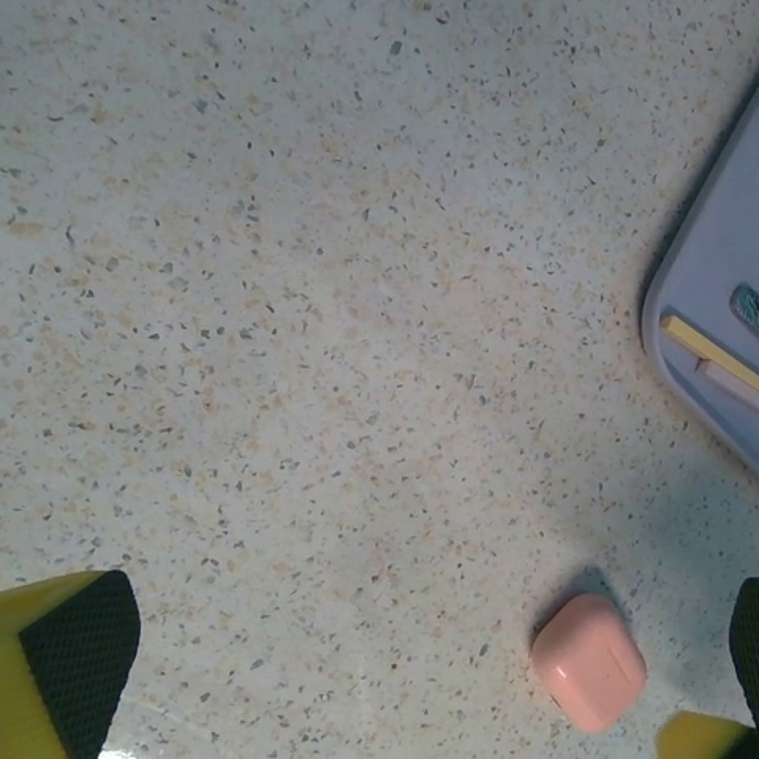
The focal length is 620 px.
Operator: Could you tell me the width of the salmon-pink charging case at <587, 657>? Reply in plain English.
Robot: I'd estimate 4.2 cm.
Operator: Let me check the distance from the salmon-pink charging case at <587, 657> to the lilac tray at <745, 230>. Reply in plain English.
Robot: About 20.9 cm.
